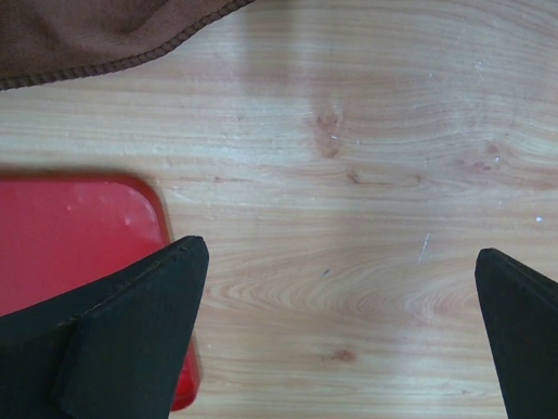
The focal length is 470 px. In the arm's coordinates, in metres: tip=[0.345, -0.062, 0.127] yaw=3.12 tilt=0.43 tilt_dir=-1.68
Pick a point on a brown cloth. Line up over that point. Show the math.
Brown cloth: at (16, 8)
Spot straight below the gripper: (334, 136)
Gap right in the image ≈ -0.145 m
Gap up in the image ≈ 0.064 m
Image right, in the arm's axes = (cos(yaw), sin(yaw)) = (cos(3.12), sin(3.12)) = (-1.000, 0.022)
Image up, in the arm's axes = (-sin(yaw), cos(yaw)) = (-0.022, -1.000)
Move = gap right × image right + gap up × image up = -0.145 × (-1.000, 0.022) + 0.064 × (-0.022, -1.000) = (0.144, -0.067) m
Goal = tip + move = (0.345, -0.062) + (0.144, -0.067) = (0.489, -0.129) m
Distance to move = √(0.144² + (-0.067)²) = 0.159 m
Already lined up (within 0.02 m)? 0.159 ≥ 0.02, so no
